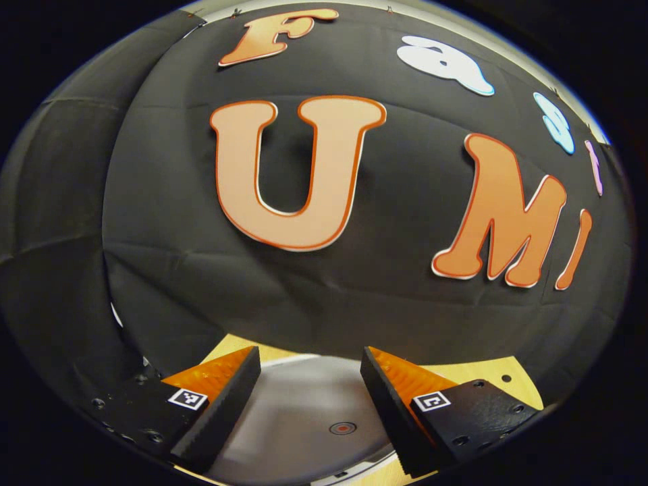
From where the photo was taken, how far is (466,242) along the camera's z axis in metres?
0.364

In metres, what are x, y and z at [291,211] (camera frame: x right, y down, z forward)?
(-0.059, -0.066, 0.393)

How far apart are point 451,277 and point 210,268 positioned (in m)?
0.547

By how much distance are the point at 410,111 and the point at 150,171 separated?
22.82 inches

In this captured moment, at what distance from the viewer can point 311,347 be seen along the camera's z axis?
52.8 centimetres

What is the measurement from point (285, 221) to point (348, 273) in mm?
170

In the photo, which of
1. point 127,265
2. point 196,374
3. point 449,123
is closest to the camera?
point 196,374

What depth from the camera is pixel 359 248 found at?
1.321 feet

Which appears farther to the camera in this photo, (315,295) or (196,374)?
(315,295)

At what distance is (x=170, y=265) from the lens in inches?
17.63

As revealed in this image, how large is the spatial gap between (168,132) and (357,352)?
0.801 metres

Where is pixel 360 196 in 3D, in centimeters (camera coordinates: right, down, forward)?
(6.4, -9.3, 36.8)

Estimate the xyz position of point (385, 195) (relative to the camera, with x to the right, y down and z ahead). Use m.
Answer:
(0.109, -0.095, 0.362)

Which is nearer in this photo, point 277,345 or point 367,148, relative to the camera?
point 367,148

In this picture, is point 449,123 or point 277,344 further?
point 277,344

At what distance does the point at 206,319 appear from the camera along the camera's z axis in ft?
1.733

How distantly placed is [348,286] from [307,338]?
217 mm

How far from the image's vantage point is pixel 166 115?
1.093 ft

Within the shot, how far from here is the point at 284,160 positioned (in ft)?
1.194

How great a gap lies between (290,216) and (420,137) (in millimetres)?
293

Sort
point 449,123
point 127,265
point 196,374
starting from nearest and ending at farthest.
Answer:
point 196,374, point 449,123, point 127,265

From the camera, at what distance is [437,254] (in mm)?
383

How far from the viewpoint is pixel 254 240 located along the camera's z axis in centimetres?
42.8
